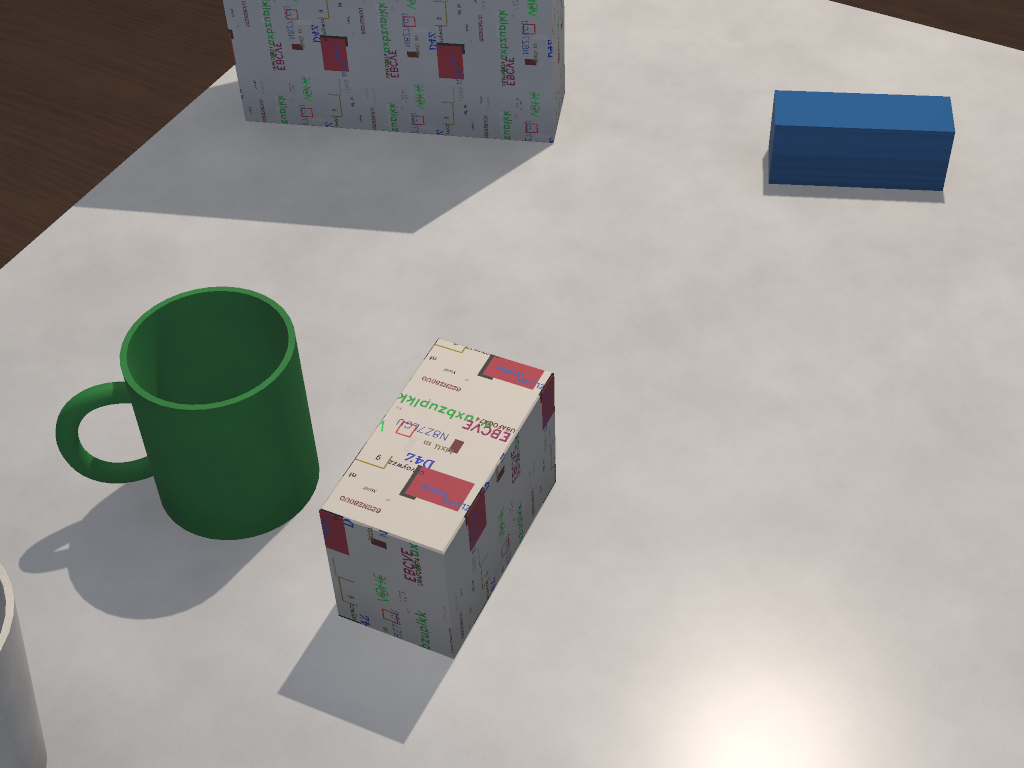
The block seen at [860, 140] is at a depth of 87 cm.
The straight-line distance between the spot at pixel [811, 484] and the block seen at [860, 140] is 23 cm.
When the box seen at [441, 496] and the spot at pixel [120, 37] are compared by camera distance, the farther is the spot at pixel [120, 37].
Relative to the camera, the mug seen at [218, 446] sits at a depth of 69 cm.
The camera sees the spot at pixel [352, 57] at a depth of 91 cm.
The distance separating the mug seen at [218, 446] and the box seen at [441, 496] is roughly 11 cm.
The camera is separated from the spot at pixel [494, 18] by 88 cm.
